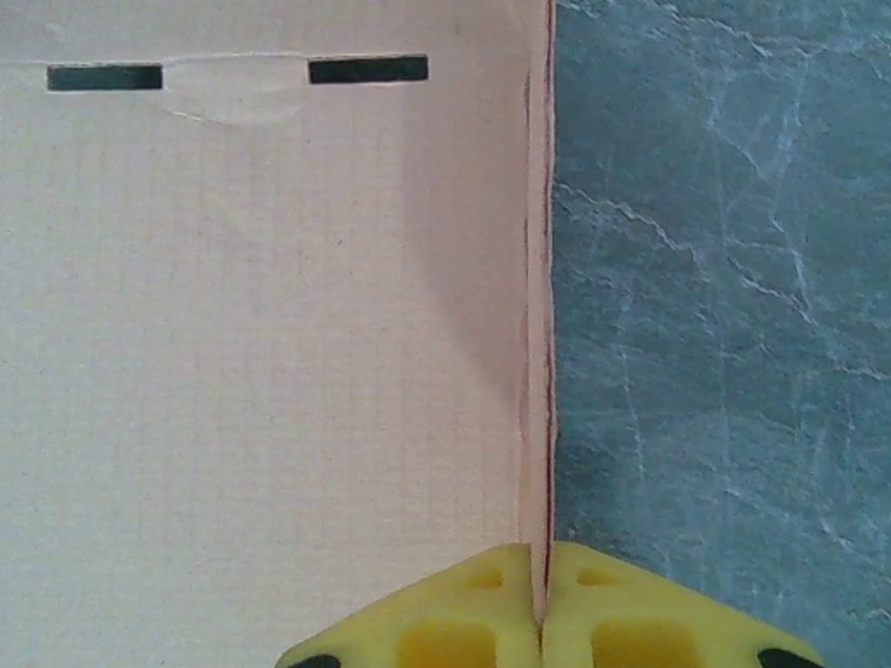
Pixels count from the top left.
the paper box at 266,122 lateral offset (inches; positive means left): 2.1
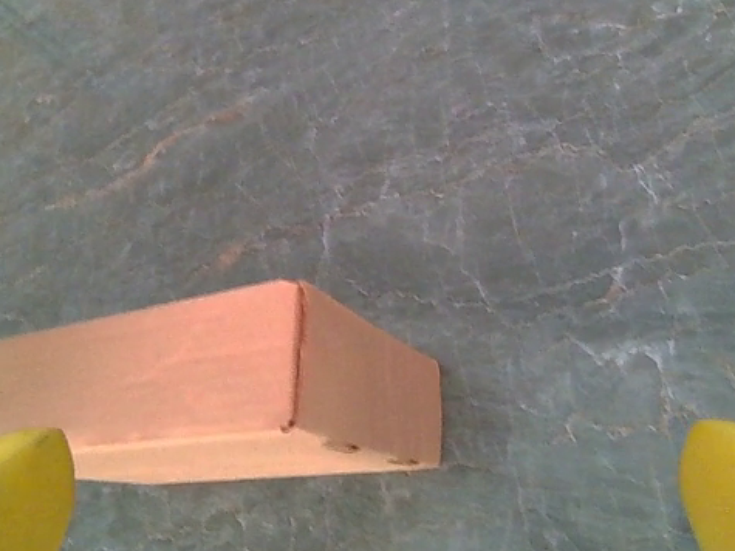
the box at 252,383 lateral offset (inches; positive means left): 1.2
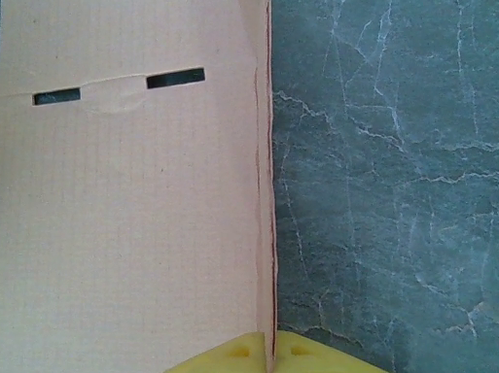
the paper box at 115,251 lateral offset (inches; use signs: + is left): 2.0
